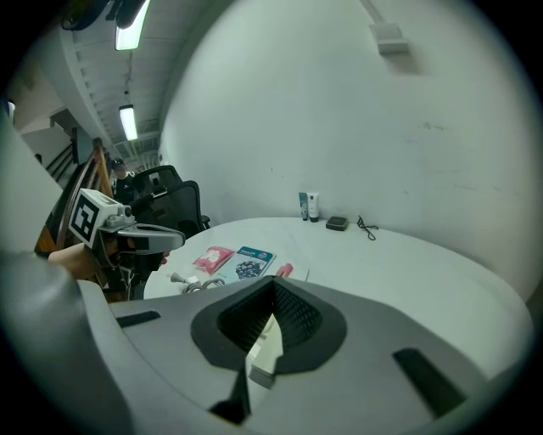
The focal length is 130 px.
**Does pixel <341, 168> lie beyond 80cm of the camera?**
No.

**How far apart, point to point, are pixel <328, 159> and pixel <163, 138>? Roughly is fine.**
About 320cm.

**Please verify whether the lens is less than 80cm from pixel <221, 202>.**
No.

**Would you say pixel <208, 110> lies more than 40cm from where the camera is?**
Yes.

**Calculate the distance from pixel <221, 202> to pixel <173, 183>. Roughly is fine.**
About 39cm.

**delta depth pixel <163, 138> vs pixel <384, 248>? Roughly is fine.**
About 166cm.

